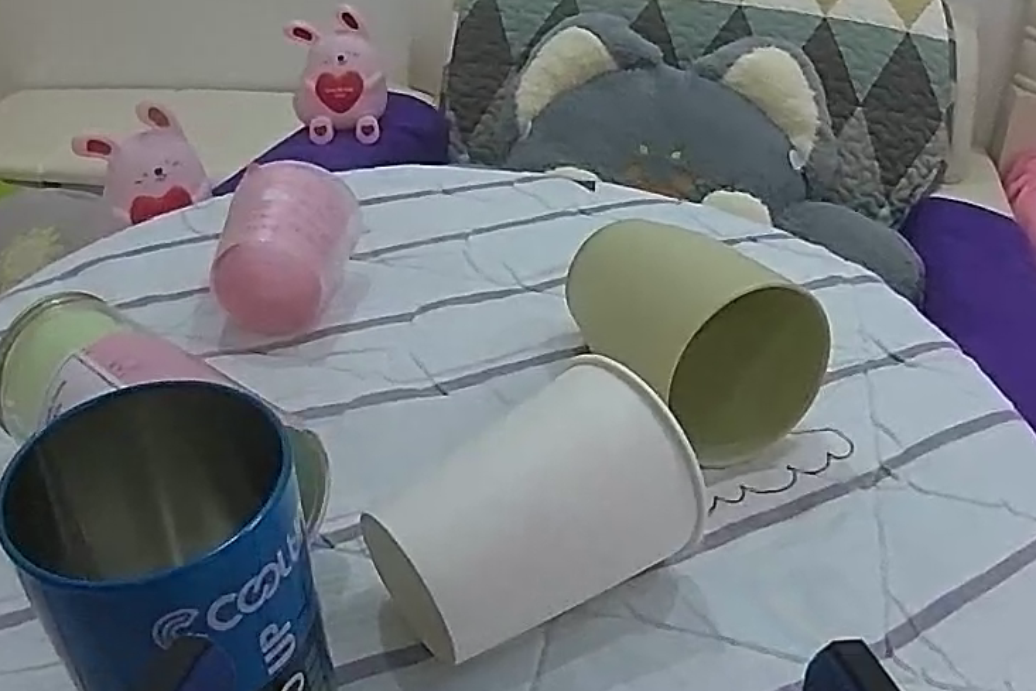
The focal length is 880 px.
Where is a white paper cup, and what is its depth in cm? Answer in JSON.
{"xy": [584, 486], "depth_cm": 24.4}
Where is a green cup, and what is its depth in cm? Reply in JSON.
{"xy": [693, 315], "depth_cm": 29.7}
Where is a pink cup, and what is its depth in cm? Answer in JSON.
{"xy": [293, 219], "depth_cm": 37.8}
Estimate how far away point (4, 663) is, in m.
0.240
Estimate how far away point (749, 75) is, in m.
0.910
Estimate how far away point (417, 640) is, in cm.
26.3
